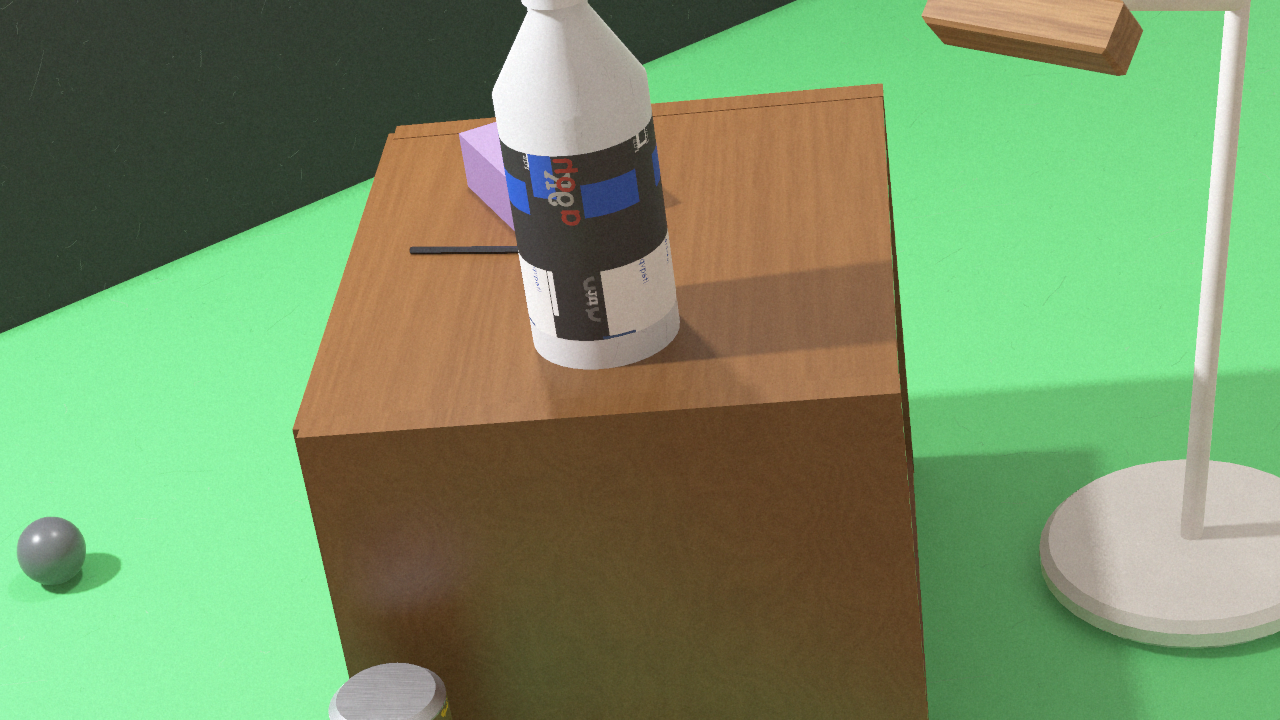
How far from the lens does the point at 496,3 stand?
1.907m

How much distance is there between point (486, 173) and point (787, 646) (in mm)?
292

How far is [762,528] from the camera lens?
1.128 m

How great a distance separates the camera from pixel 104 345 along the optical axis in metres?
1.721

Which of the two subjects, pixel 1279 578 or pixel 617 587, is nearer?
pixel 617 587

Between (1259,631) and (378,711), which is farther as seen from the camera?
(1259,631)

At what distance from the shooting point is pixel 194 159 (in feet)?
5.900

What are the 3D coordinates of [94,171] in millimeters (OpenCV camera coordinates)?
(-378, -131, 1754)

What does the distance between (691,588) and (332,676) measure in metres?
0.298

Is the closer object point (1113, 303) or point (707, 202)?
point (707, 202)

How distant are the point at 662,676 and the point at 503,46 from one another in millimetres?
852

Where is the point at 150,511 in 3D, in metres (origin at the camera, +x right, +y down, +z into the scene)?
(-0.297, 0.092, 1.533)

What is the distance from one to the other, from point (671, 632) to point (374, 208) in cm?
29.2

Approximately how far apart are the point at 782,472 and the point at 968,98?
0.832 m

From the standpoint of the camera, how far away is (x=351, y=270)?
1.249m

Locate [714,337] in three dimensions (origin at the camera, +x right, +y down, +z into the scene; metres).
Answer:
(0.034, -0.010, 1.149)

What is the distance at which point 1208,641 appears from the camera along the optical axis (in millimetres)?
1287

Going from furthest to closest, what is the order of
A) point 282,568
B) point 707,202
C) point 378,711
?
point 282,568
point 707,202
point 378,711

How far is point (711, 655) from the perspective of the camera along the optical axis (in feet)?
3.826

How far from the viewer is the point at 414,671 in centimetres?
113.8

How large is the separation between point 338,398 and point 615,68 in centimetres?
20.0

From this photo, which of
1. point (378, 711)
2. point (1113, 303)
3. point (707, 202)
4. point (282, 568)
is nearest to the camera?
point (378, 711)

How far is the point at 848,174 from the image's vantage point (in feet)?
4.173
